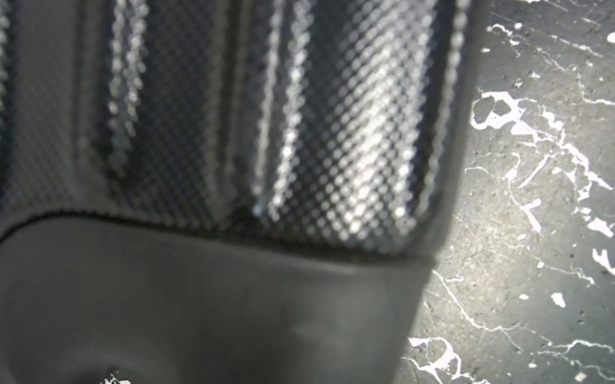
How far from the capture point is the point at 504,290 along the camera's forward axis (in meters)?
0.25

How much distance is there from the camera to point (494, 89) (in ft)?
0.83

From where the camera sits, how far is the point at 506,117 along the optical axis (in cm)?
25.2

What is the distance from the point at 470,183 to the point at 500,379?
126mm

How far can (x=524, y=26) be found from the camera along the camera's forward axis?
25.3cm

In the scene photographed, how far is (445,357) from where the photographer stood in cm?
25.1

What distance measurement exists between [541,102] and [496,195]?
6.0cm

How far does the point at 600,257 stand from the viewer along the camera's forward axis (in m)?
0.25

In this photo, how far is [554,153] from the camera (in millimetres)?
252

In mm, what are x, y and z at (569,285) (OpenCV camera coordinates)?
(166, 58, 250)

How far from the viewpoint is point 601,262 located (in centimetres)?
25.0

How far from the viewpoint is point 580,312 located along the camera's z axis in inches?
9.85

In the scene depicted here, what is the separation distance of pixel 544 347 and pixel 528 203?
0.09 m

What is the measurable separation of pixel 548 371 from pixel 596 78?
0.582 feet

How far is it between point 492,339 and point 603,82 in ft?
0.54

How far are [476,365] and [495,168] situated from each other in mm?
125

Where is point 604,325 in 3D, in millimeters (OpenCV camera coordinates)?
(187, 82, 250)

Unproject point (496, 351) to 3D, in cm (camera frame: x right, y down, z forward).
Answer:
(12.5, 10.2, 25.0)
